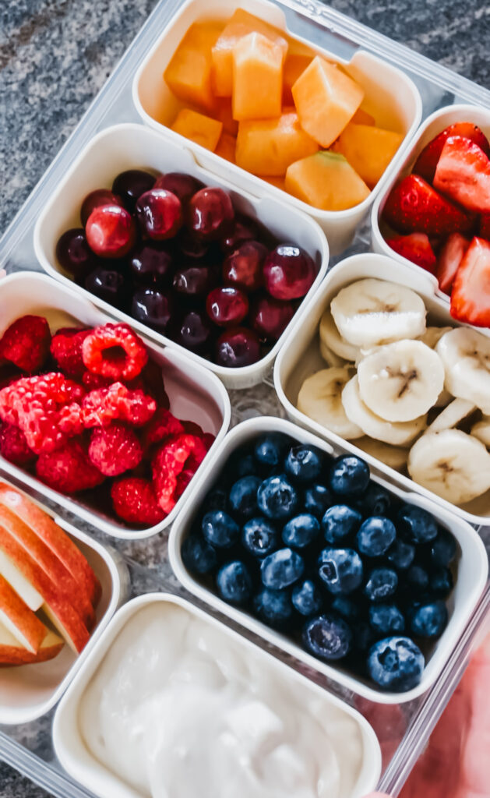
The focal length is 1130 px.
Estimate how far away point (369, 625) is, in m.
0.336
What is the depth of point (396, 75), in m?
0.364
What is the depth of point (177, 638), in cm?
34.7
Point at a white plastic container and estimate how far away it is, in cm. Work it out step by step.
Position in the image: (159, 160)
Edge pixels: (68, 170), (312, 294)
Span in pixels = sqrt((312 - 68)**2 + (294 - 170)**2) = 274 px
Real span ~ 8.8 cm
Distance from the camera = focal length * real span / span in pixels = 1130 * 8.8 / 274 = 36.3 cm
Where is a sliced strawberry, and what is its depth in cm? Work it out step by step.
Position in the image: (423, 210)
Edge pixels: (388, 198), (471, 226)
Span in pixels = sqrt((471 - 388)**2 + (226 - 198)**2) = 88 px
Real span ~ 2.8 cm
Distance from the camera = focal length * real span / span in pixels = 1130 * 2.8 / 88 = 36.0 cm
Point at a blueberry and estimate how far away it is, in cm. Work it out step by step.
Position in the image: (396, 664)
Edge pixels: (369, 652), (421, 675)
Span in pixels = sqrt((421 - 369)**2 + (675 - 652)**2) = 57 px
Real span ~ 1.6 cm
Distance from the camera = focal length * real span / span in pixels = 1130 * 1.6 / 57 = 31.7 cm
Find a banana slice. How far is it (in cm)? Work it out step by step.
Position in the image: (378, 312)
Edge pixels: (331, 310), (424, 315)
Span in pixels = sqrt((424 - 331)**2 + (315 - 310)**2) = 93 px
Real span ~ 2.9 cm
Distance from the camera = focal length * real span / span in pixels = 1130 * 2.9 / 93 = 35.2 cm
